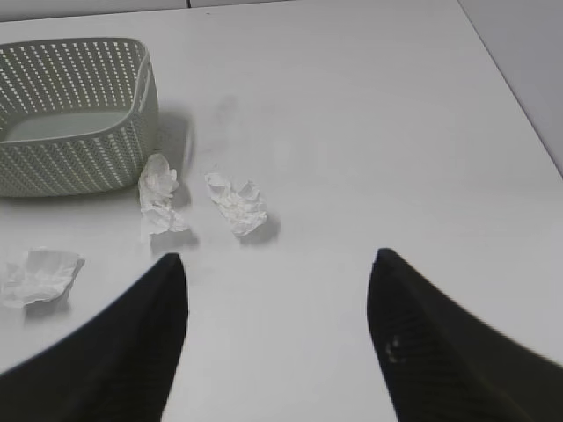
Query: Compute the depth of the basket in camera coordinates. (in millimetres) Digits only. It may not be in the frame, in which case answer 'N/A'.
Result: 367
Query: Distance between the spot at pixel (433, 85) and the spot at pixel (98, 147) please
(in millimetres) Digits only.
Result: 383
